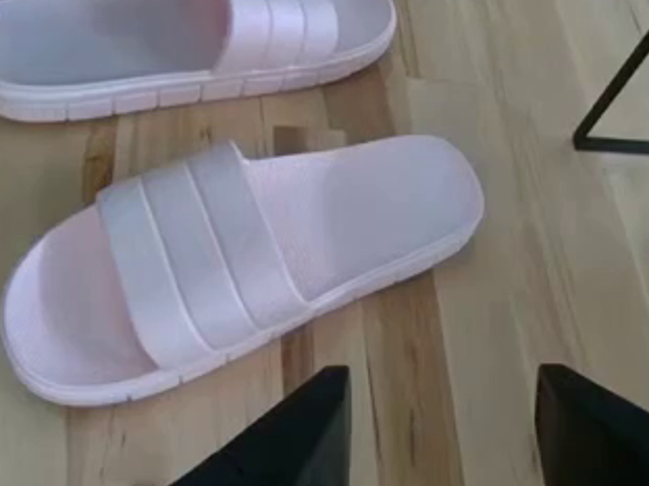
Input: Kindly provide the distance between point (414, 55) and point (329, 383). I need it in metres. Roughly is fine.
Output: 0.40m
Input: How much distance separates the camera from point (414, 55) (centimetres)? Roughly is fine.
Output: 46cm
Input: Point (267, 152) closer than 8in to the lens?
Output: No
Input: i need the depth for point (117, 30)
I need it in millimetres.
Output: 426mm
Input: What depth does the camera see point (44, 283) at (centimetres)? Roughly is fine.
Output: 32cm
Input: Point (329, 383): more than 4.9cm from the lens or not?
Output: Yes
